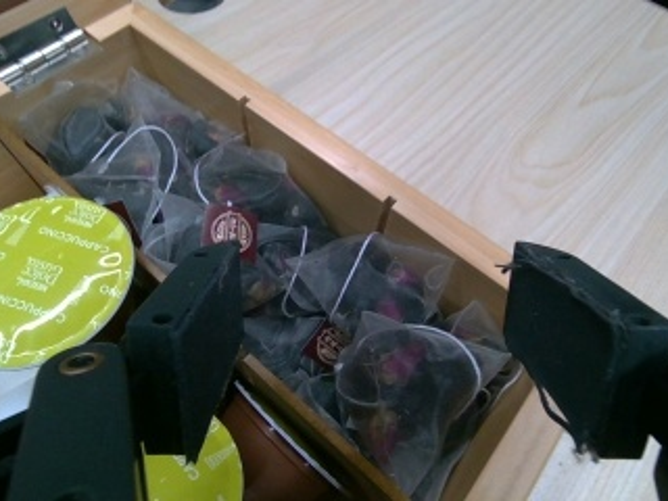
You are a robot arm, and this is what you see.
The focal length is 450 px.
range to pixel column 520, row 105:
0.289 m
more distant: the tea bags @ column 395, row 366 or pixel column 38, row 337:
the tea bags @ column 395, row 366
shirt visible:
N
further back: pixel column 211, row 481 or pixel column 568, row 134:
pixel column 568, row 134
